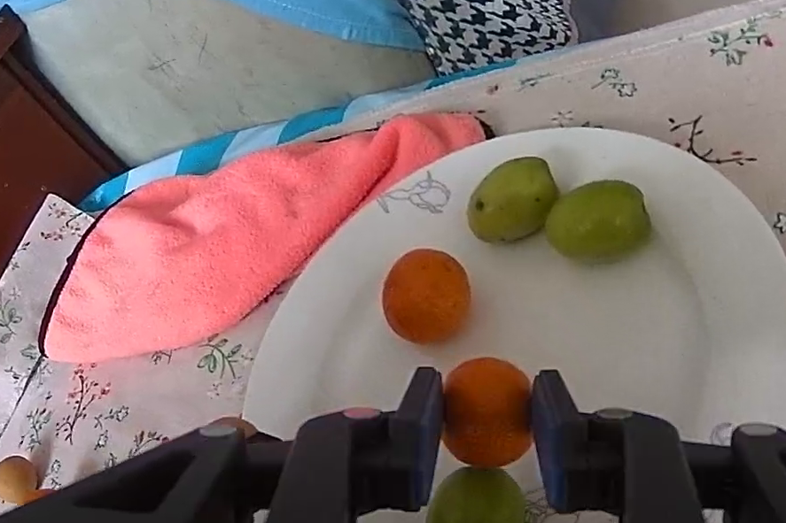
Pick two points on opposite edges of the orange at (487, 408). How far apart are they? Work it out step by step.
Actual size ≈ 2.4 cm
Edges: (487, 357), (487, 467)
Size in pixels = 467 - 357 = 110 px
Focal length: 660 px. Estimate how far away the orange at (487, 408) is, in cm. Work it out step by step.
Depth = focal length × actual size / size in pixels = 660 × 2.4 / 110 = 14.4 cm
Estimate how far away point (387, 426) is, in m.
0.10
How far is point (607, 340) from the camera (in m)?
0.21
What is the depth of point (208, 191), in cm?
34.8
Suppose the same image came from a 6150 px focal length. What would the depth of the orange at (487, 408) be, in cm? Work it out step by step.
Depth = focal length × actual size / size in pixels = 6150 × 2.4 / 110 = 134.2 cm
